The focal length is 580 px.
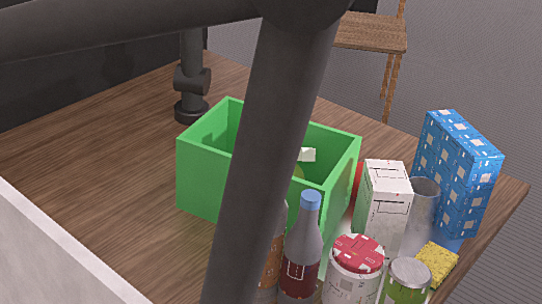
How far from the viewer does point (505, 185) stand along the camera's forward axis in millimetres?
1352

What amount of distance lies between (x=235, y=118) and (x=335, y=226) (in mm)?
307

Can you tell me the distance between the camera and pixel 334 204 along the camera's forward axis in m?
1.103

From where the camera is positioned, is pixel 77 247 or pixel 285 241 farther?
pixel 285 241

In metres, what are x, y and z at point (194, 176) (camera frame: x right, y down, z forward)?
(-0.148, 0.048, 1.112)

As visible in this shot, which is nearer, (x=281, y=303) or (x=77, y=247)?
(x=77, y=247)

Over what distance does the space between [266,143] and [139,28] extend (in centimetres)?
14.2

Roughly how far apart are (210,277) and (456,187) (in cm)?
68.5

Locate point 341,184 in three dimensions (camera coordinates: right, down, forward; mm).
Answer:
(128, 59, 1096)

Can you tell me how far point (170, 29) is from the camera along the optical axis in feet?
1.515

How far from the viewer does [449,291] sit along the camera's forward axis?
42.26 inches

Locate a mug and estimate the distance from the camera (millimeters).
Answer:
(423, 204), 1156 millimeters

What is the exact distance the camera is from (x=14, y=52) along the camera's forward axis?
0.544m

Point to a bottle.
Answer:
[301, 257]

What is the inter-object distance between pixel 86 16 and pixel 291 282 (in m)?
0.601

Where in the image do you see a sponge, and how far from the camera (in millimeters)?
(437, 263), 1085 millimeters

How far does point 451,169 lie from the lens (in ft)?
3.746

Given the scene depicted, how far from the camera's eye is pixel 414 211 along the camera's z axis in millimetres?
1169

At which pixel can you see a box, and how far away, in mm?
[383, 204], 1023 mm

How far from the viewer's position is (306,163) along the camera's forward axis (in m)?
1.220
